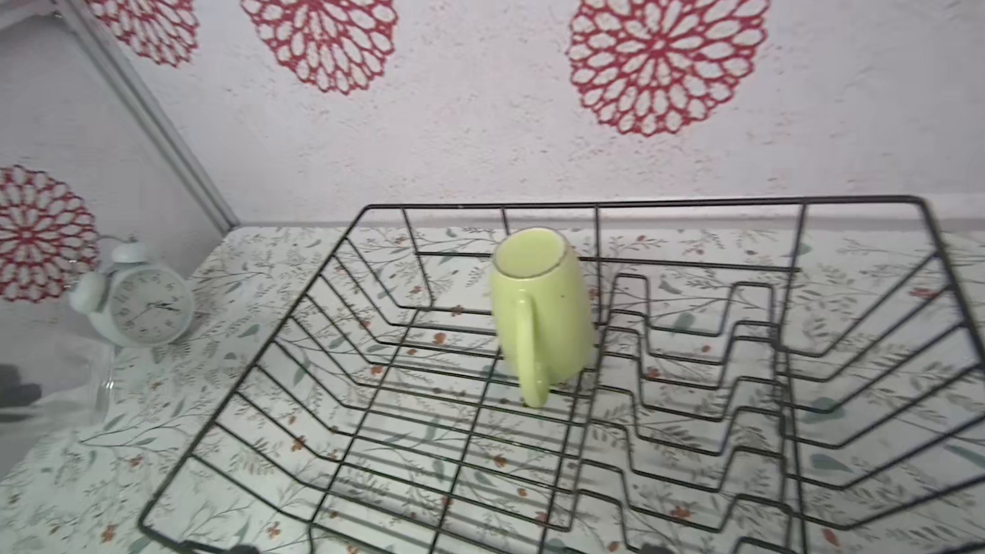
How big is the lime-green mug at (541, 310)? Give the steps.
Actual span ~ 12.0 cm
Edge pixels: (522, 229), (558, 382)
Span in the image = sqrt((558 - 522)**2 + (382 - 229)**2) = 157 px
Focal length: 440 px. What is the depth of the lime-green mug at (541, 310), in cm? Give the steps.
Depth = focal length * actual span / span in the image = 440 * 12.0 / 157 = 33.6 cm
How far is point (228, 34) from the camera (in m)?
0.571
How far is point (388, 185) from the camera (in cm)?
66.0
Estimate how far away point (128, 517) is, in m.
0.456
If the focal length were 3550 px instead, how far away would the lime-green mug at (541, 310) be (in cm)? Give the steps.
Depth = focal length * actual span / span in the image = 3550 * 12.0 / 157 = 271.3 cm
